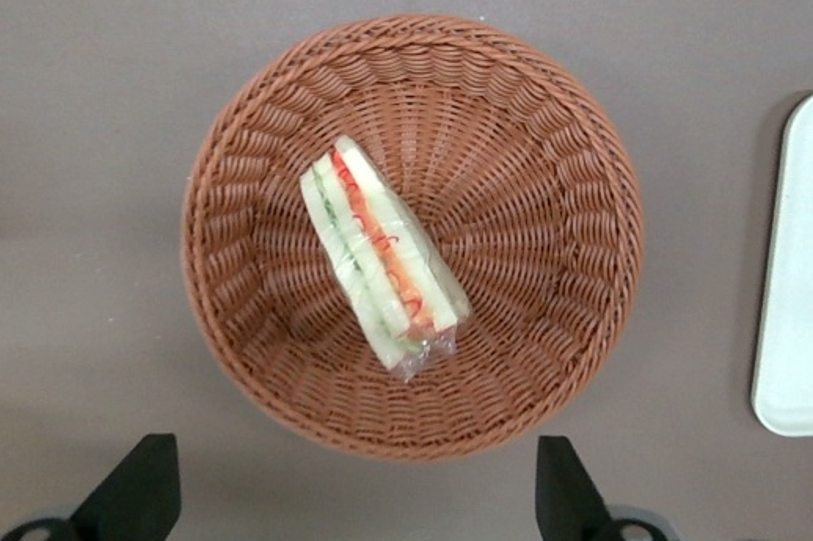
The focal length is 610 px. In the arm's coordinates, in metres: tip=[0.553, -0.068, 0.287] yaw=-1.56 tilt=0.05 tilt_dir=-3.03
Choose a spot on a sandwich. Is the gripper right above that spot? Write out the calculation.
Sandwich: pixel (379, 259)
Spot straight below the gripper: (381, 274)
Error right in the picture ≈ -0.002 m
Error up in the picture ≈ 0.007 m
Picture right, in the arm's axes = (cos(yaw), sin(yaw)) = (cos(-1.56), sin(-1.56)) = (0.011, -1.000)
Picture up, in the arm's axes = (-sin(yaw), cos(yaw)) = (1.000, 0.011)
Move = error right × picture right + error up × picture up = -0.002 × (0.011, -1.000) + 0.007 × (1.000, 0.011) = (0.007, 0.002) m
Target = tip + move = (0.553, -0.068) + (0.007, 0.002) = (0.560, -0.066) m
Length of the move = √(0.007² + 0.002²) = 0.007 m
Lined up (within 0.02 m)? 0.007 < 0.02, so yes
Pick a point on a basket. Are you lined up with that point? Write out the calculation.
Basket: pixel (546, 162)
Spot straight below the gripper: (381, 274)
Error right in the picture ≈ 0.111 m
Error up in the picture ≈ 0.053 m
Picture right, in the arm's axes = (cos(yaw), sin(yaw)) = (cos(-1.56), sin(-1.56)) = (0.011, -1.000)
Picture up, in the arm's axes = (-sin(yaw), cos(yaw)) = (1.000, 0.011)
Move = error right × picture right + error up × picture up = 0.111 × (0.011, -1.000) + 0.053 × (1.000, 0.011) = (0.054, -0.110) m
Target = tip + move = (0.553, -0.068) + (0.054, -0.110) = (0.607, -0.178) m
Length of the move = √(0.054² + (-0.110)²) = 0.123 m
Lined up (within 0.02 m)? 0.123 ≥ 0.02, so no
